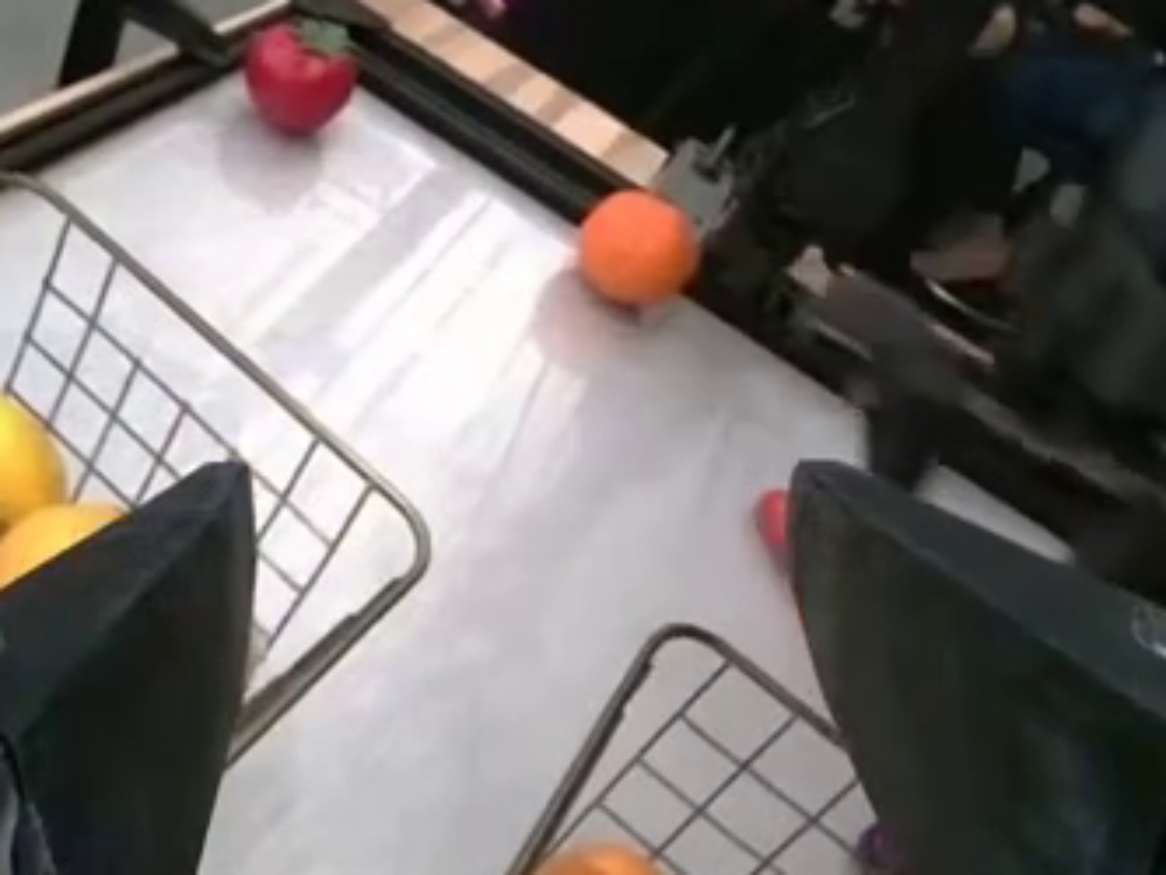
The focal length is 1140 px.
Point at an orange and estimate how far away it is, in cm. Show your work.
Pixel: (635, 246)
Edge pixels: (575, 250), (702, 250)
Size in the image = 702 - 575 = 127 px
Real size ≈ 8.1 cm
Depth = focal length × real size / size in the image = 1140 × 8.1 / 127 = 72.7 cm
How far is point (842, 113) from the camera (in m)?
0.693
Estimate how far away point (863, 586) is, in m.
0.091
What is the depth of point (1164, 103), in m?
0.377
